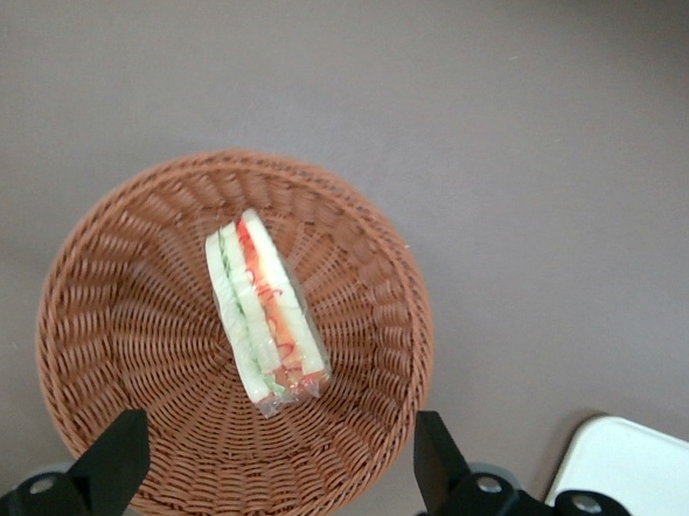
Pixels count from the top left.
What's the forward offset of the tray @ (630, 466) from the fingertips along the tool axis, in centimeters? Round it. 23
How far to the side of the end effector does the sandwich @ (264, 316) lie, in centimeters? Round it. Count right as positive. -2
Would you say the basket @ (116, 337) is less than 13 cm from the gripper's fingertips? Reply YES or NO. NO
How far past the fingertips, in the pointing direction, is the sandwich @ (264, 316), in centimeters? Round it. 12
Q: Based on the wrist camera image, which vertical direction must the end effector shift to point directly at the tray @ (630, 466)? down
